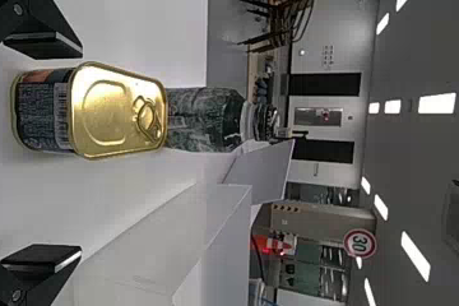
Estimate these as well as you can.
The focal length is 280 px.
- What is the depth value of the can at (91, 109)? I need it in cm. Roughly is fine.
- It's about 16 cm away.
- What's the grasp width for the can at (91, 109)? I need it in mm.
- 55 mm or so.
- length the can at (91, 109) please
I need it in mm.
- Around 111 mm, longest side.
